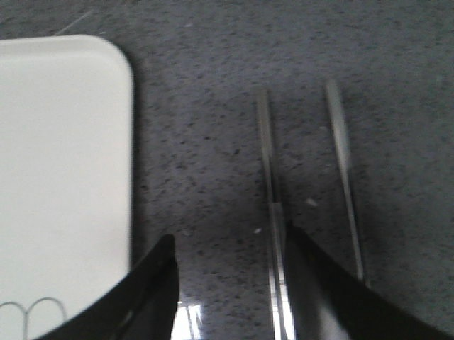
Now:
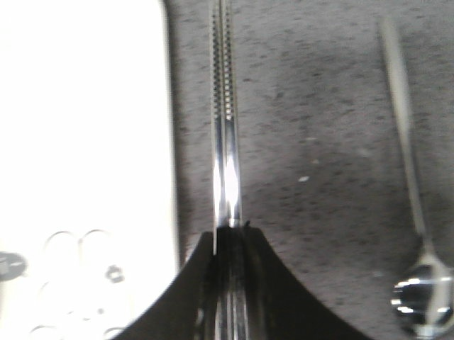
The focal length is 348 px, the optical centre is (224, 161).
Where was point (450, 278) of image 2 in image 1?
hidden
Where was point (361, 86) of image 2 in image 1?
[306, 142]
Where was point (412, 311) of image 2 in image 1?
out of view
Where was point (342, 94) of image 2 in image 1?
[290, 150]
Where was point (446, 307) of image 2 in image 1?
out of view
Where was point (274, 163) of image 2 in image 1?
[232, 216]
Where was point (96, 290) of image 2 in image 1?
out of view
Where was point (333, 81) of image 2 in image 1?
[282, 139]
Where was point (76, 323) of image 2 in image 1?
out of view
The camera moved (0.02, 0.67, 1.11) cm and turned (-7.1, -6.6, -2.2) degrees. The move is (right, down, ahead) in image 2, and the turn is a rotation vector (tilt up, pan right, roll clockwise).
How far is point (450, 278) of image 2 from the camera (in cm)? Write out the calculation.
In image 1: hidden, so can't triangulate
Estimated depth ≈ 19.2 cm
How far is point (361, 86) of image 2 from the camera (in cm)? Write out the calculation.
In image 1: (306, 142)
Lens distortion: small
Without the rotation = (306, 142) rotated by (7.1, 6.6, 2.2) degrees = (353, 101)
Parallax in y = 101 − 86 = 15 px
Pixels from centre = 101 − 161 = -60 px
Depth = (focal length × move down − pixels from centre × move ahead) / parallax = (348 × 0.67 − (-60) × 1.11) / 15 = (233.16 − (-66.6)) / 15 = 299.76 / 15 = 20.0 cm
